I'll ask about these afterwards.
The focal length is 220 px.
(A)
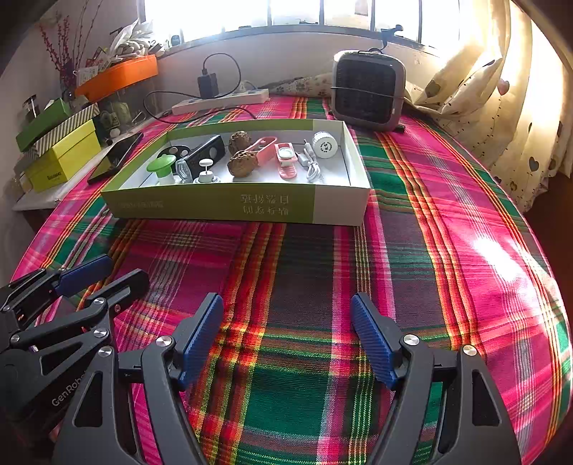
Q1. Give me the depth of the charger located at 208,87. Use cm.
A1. 43.0

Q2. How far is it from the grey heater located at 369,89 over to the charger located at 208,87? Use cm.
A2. 39.6

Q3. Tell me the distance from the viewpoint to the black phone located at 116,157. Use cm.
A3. 28.7

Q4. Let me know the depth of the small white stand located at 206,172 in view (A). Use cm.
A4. 18.5

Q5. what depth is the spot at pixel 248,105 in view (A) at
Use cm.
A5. 44.5

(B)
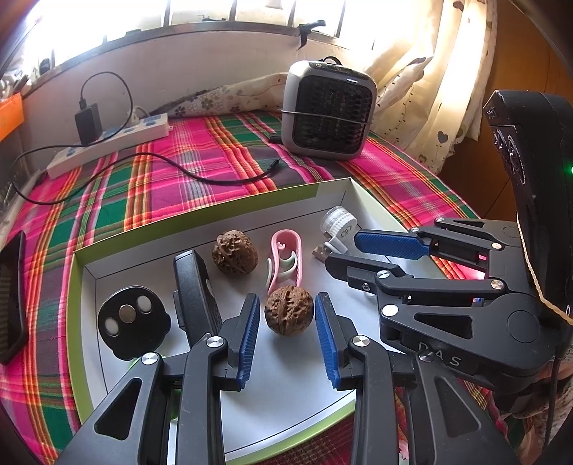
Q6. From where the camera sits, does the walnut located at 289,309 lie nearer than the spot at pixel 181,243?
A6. Yep.

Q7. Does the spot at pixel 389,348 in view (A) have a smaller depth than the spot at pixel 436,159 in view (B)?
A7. Yep.

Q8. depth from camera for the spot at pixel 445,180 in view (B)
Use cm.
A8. 78.0

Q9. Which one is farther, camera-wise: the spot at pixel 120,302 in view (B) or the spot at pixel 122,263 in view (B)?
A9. spot at pixel 122,263 in view (B)

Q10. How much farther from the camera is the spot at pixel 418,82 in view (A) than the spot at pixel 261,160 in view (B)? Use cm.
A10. 14.6

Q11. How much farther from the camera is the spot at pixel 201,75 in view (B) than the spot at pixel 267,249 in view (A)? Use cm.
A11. 18.8

